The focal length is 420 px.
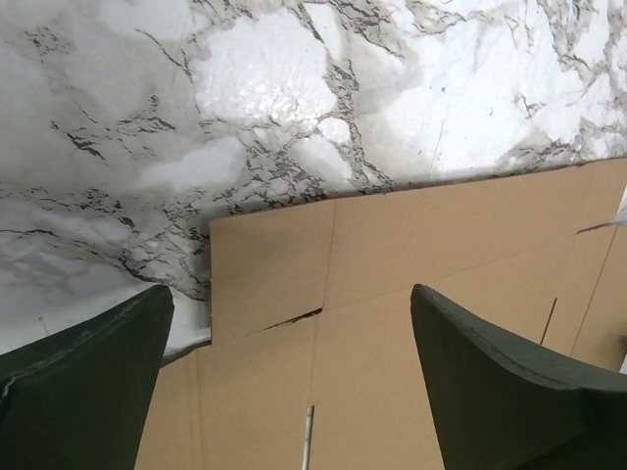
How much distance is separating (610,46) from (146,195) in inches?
12.15

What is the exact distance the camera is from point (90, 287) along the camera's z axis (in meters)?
0.15

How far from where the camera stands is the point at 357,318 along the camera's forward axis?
22.8 centimetres

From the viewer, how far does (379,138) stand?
19.6cm

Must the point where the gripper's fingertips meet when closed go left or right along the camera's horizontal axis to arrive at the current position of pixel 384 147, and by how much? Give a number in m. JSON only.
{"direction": "right", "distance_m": 0.042}

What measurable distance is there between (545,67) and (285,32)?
0.575 feet

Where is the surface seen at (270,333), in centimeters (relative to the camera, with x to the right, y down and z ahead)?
(-2.0, 4.6, 19.9)

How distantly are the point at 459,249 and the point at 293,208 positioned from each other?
0.416 ft

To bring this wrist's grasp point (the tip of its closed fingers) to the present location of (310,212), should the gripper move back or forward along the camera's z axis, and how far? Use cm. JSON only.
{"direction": "forward", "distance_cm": 3.3}

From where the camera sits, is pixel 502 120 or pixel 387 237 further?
pixel 502 120

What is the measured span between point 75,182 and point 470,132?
0.19 metres

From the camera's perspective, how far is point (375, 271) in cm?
22.1

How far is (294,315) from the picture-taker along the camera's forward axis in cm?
20.1

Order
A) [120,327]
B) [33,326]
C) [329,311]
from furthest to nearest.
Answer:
[329,311]
[33,326]
[120,327]

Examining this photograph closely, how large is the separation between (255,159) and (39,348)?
100mm

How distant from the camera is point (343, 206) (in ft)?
0.63

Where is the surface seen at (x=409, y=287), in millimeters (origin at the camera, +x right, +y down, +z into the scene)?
(55, 30, 242)

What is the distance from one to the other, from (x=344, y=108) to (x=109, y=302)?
12.0 cm

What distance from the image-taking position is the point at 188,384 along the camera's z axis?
183 mm

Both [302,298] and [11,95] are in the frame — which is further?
[302,298]

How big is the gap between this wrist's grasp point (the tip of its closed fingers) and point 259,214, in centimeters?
3.7

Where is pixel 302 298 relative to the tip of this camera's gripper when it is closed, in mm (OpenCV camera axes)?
(3, 9, 50)

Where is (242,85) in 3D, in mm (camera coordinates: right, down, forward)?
(-25, -53, 152)

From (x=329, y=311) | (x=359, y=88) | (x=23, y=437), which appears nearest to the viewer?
(x=23, y=437)

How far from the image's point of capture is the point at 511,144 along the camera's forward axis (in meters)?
0.26

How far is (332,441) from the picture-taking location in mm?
257

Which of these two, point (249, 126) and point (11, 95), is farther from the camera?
point (249, 126)
